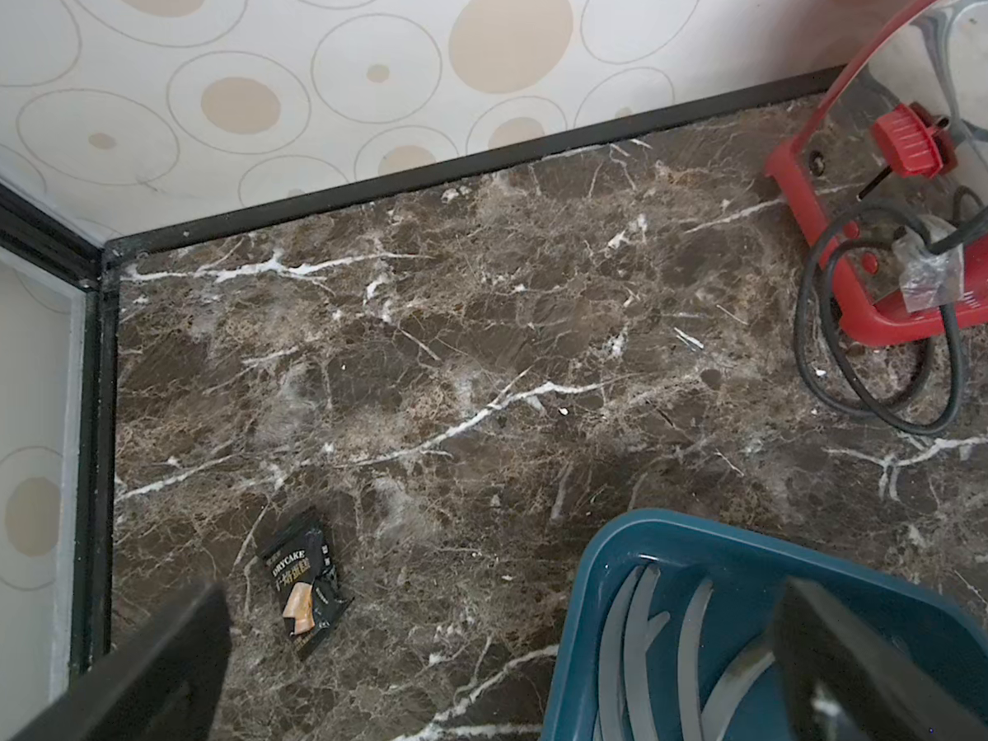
> How far to the side of the end effector does the dark teal tray at column 748, row 564 lie? Tell me briefly.
It comes to 16.4 cm to the right.
> How distant is the small black snack packet at column 297, row 557 from the gripper fingertips? Tell me briefly.
Around 34.9 cm, I'd say.
> How far in front of the tool tip does the dark teal tray at column 748, row 564 sit along the gripper's pointing direction, ignoring sideways offset? Tell me briefly.
19.1 cm from the fingertips.
